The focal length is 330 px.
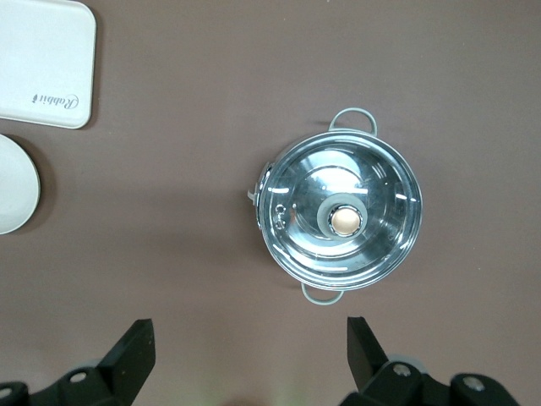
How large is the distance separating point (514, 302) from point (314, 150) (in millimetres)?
498

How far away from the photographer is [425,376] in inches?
3.97

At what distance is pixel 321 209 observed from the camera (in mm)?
482

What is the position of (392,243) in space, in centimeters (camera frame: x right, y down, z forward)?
(20.1, 6.5, 54.6)

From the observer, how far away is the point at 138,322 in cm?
14.1

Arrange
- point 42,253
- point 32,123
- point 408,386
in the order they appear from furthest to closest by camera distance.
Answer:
point 42,253 > point 32,123 > point 408,386

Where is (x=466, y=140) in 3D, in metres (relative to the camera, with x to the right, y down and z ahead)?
(0.351, -0.115, 0.588)

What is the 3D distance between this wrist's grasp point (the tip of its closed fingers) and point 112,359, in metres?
0.067

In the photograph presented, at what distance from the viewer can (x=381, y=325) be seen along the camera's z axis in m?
0.646

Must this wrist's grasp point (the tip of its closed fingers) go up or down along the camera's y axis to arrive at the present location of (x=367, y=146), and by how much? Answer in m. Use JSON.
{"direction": "up", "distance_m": 0.149}

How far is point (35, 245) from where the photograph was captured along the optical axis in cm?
65.5

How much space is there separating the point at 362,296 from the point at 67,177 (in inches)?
24.44

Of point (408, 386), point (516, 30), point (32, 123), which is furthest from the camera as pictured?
point (32, 123)

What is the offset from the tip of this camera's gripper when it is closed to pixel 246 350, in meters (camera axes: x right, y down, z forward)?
(-0.043, 0.240, 0.503)

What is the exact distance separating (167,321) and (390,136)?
56.7 centimetres

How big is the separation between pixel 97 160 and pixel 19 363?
47.7cm

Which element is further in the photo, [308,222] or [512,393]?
[512,393]

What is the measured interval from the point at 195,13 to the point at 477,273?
2.335 ft

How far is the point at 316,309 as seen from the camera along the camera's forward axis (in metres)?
0.648

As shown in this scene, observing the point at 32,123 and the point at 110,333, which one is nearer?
the point at 32,123

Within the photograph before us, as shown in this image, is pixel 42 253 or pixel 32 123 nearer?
pixel 32 123

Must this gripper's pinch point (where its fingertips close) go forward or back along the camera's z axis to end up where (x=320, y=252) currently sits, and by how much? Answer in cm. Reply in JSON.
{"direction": "forward", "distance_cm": 40.8}

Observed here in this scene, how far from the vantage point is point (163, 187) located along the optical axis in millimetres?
626

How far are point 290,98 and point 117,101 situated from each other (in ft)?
1.056

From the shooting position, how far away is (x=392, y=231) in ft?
1.805

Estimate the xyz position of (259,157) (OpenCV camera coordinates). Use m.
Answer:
(-0.025, -0.087, 0.609)

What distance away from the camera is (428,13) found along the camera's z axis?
1.835 ft
